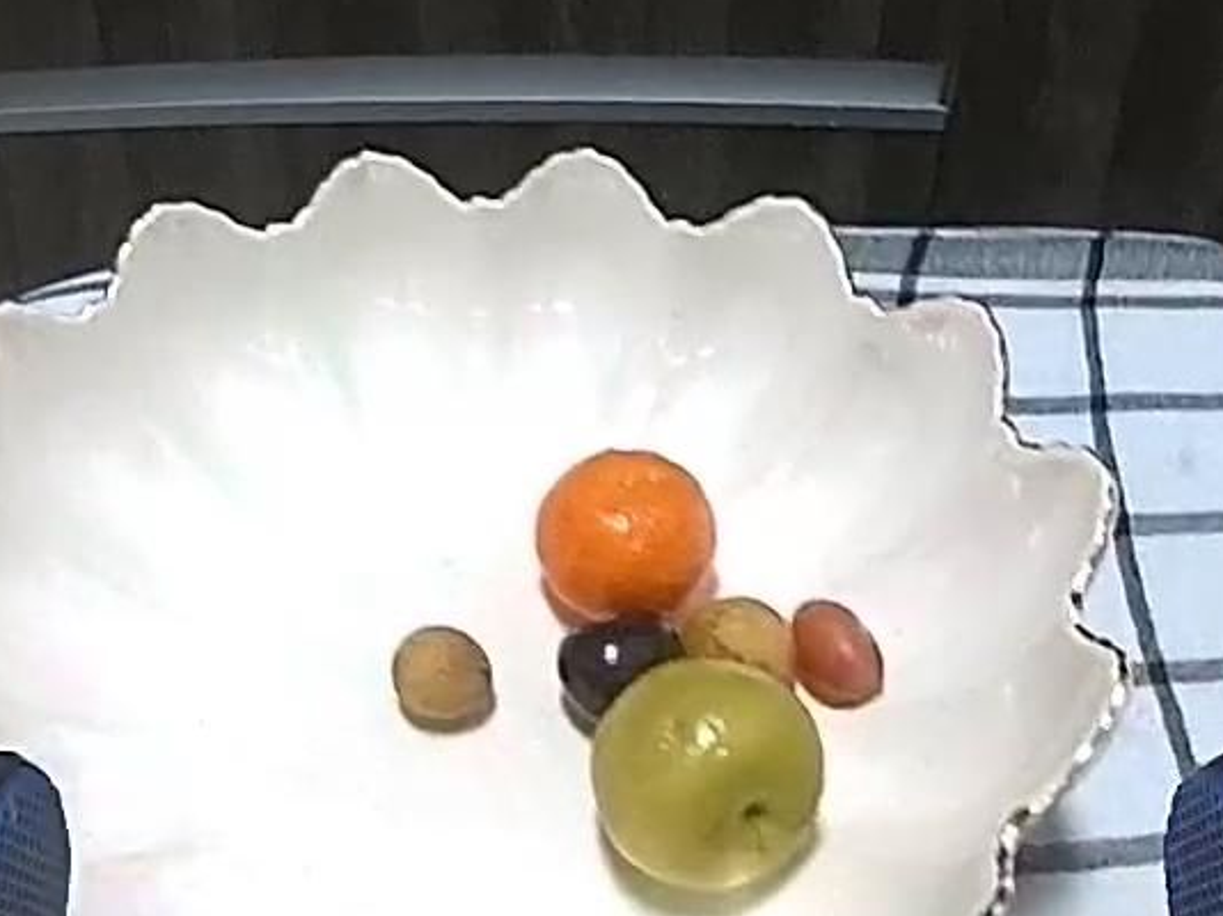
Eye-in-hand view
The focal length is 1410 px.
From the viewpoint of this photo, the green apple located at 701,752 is 0.267 m away.
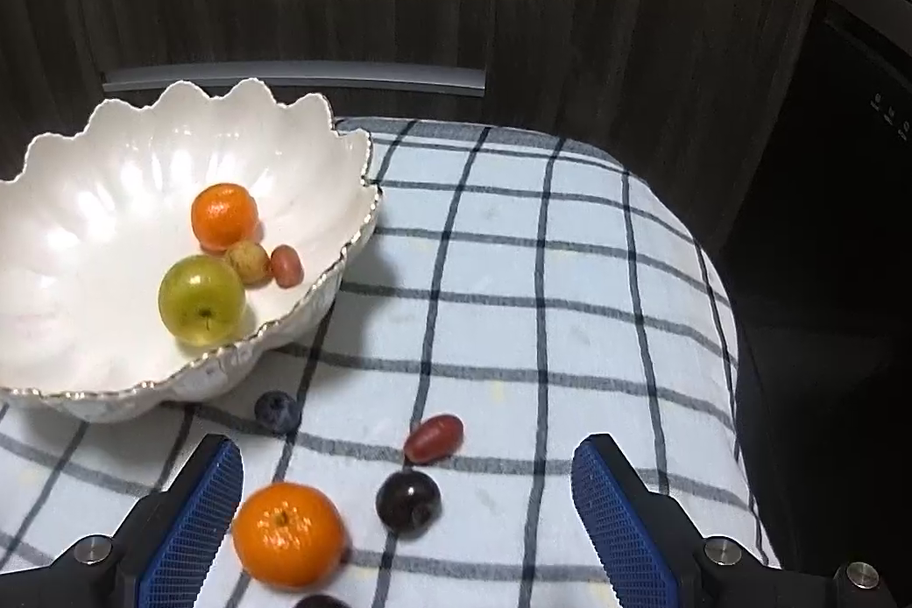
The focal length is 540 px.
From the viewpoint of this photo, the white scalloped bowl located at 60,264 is 0.322 m away.
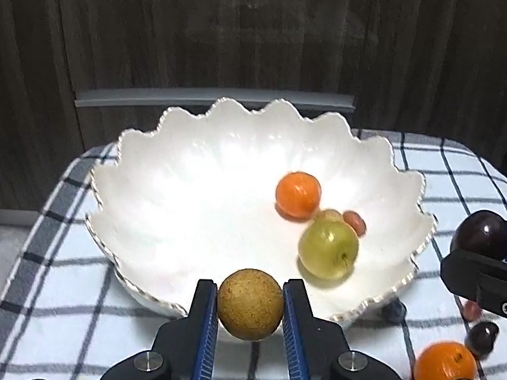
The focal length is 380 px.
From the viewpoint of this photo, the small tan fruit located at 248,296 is 0.106 m away.
